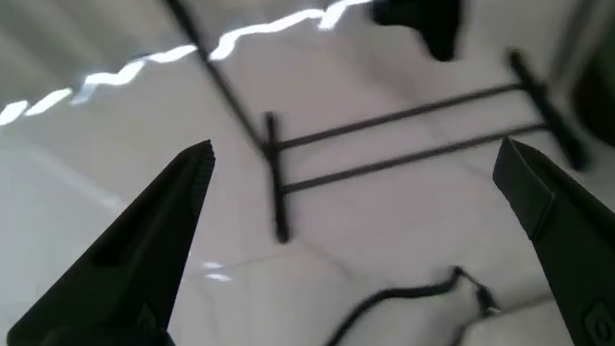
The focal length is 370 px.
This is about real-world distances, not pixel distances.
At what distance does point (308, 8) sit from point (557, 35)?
2.533ft

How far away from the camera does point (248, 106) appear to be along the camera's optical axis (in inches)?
45.32

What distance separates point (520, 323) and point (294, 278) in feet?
1.565

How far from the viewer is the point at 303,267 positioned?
0.853m

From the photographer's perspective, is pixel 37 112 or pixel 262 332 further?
pixel 37 112

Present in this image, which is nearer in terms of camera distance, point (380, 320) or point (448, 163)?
point (380, 320)

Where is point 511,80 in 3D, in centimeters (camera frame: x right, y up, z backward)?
(55.7, 25.2, -97.6)

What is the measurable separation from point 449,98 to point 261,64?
61.1 centimetres

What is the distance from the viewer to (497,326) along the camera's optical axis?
495 mm

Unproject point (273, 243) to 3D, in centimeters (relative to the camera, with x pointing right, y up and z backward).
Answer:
(-7.9, -16.9, -90.0)

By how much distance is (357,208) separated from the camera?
89.7 cm

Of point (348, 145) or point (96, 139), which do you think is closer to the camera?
point (348, 145)

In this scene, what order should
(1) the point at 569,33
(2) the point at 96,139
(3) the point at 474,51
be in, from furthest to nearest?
(2) the point at 96,139
(3) the point at 474,51
(1) the point at 569,33

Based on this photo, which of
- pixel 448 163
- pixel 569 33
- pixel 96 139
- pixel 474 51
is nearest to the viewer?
pixel 569 33

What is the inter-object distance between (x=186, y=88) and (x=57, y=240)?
0.578 meters

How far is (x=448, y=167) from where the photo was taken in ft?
2.932

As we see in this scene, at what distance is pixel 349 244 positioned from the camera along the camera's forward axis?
2.811 ft

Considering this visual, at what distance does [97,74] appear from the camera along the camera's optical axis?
4.331 feet

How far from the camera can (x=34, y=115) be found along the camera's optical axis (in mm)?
1337

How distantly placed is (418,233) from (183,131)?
0.755 metres

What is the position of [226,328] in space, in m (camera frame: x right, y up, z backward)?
(-0.173, -0.337, -0.823)

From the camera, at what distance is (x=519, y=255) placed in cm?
75.5

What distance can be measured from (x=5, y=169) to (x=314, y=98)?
1.020 m
